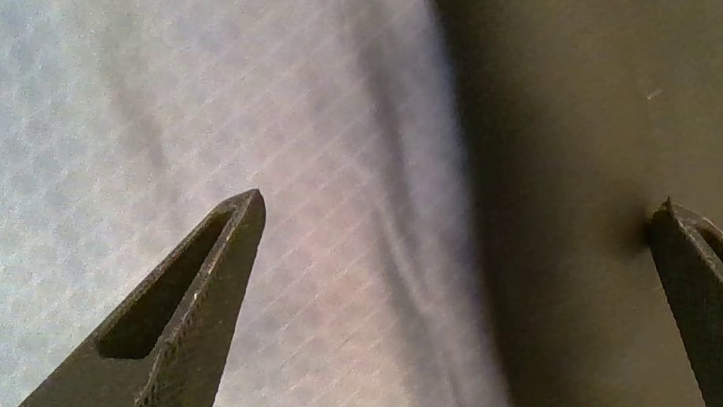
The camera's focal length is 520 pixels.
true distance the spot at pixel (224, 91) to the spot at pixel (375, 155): 1.8 in
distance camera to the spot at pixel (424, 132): 6.5 in
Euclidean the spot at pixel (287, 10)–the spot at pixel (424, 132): 2.1 in
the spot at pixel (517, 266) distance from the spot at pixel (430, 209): 1.3 in
